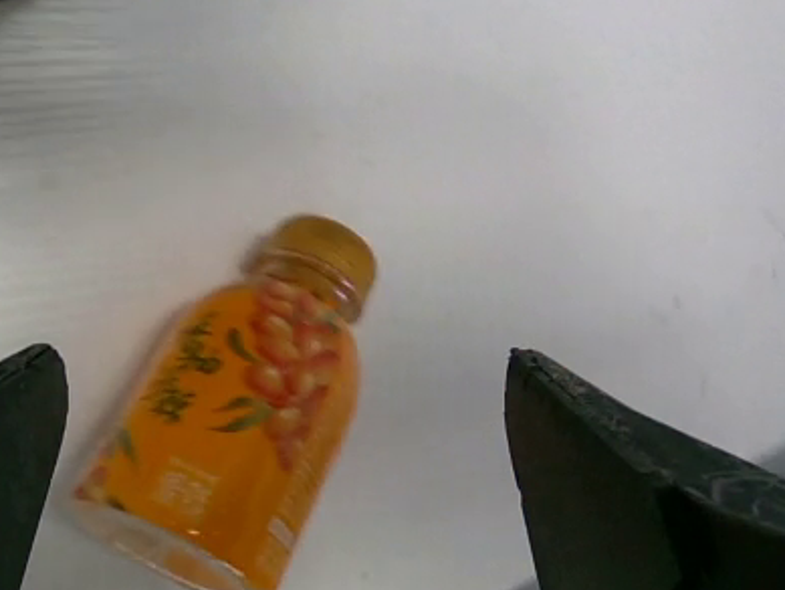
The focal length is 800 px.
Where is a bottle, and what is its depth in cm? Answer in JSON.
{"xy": [200, 485], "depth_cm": 19.9}
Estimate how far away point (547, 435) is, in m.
0.121
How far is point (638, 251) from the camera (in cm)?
39.9
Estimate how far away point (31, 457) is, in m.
0.131
